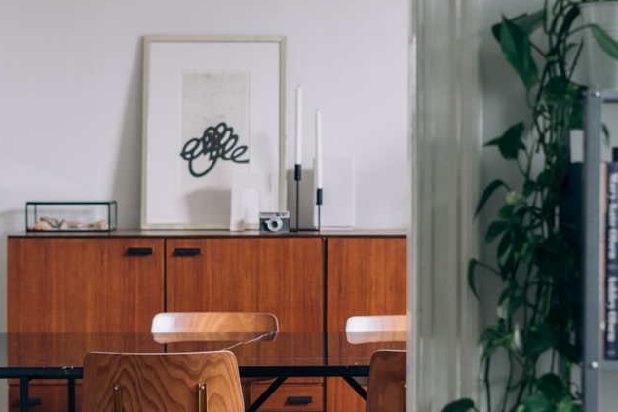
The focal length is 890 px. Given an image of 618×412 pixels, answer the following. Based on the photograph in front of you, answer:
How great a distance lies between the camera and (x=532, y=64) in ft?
4.75

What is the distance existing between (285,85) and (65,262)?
1.25m

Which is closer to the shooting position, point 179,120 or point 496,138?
point 496,138

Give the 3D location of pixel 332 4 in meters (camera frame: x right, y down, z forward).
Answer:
(0.11, -0.93, 4.10)

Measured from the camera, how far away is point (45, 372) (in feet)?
8.59

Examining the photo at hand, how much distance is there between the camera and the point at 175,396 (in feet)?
8.51

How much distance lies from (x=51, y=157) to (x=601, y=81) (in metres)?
3.21

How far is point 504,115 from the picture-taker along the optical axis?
62.3 inches

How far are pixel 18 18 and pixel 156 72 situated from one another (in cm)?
69

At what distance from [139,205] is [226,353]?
172 centimetres

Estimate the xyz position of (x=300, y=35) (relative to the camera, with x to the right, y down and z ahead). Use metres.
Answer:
(-0.04, -0.79, 4.11)

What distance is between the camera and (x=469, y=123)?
1564mm

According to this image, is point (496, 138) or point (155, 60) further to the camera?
point (155, 60)

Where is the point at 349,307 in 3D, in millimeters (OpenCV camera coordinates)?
(173, 431, 3767)

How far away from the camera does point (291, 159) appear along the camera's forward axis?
411 cm

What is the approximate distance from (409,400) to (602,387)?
362mm

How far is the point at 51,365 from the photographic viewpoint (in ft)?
8.73

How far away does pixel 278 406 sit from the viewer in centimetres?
375

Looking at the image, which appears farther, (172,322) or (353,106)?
(353,106)

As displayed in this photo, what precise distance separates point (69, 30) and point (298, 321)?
1.72m

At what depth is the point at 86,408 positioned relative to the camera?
2668 mm

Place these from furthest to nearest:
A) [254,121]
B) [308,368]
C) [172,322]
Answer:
1. [254,121]
2. [172,322]
3. [308,368]

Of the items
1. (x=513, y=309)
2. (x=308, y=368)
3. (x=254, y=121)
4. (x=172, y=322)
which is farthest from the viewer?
(x=254, y=121)
